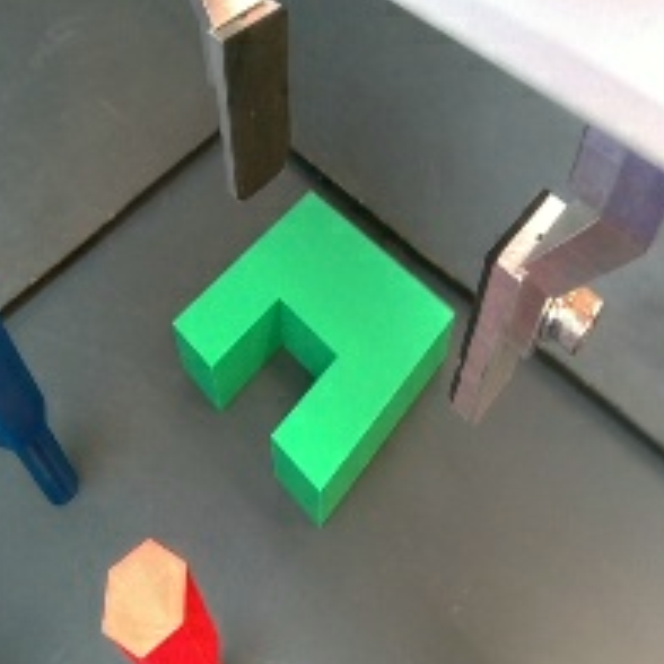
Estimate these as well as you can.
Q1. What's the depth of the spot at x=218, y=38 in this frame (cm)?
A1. 14.7

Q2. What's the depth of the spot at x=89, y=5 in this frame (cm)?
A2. 31.5

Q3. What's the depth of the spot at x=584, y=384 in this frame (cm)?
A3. 28.0

